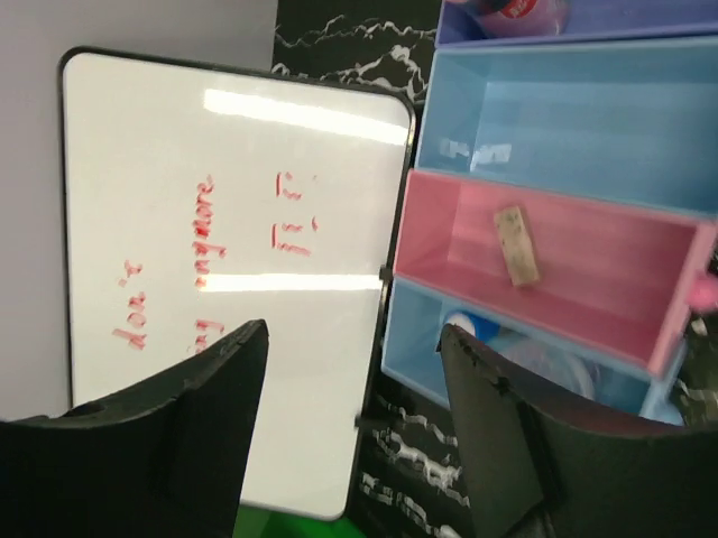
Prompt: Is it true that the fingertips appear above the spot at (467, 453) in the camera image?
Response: yes

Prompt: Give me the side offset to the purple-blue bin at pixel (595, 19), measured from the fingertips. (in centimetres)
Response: 14.5 cm right

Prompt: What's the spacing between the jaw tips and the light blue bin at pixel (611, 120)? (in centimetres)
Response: 22.7 cm

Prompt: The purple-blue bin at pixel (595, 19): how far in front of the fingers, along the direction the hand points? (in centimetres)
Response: 21.1 cm

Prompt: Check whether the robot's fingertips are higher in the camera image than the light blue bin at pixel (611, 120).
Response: no

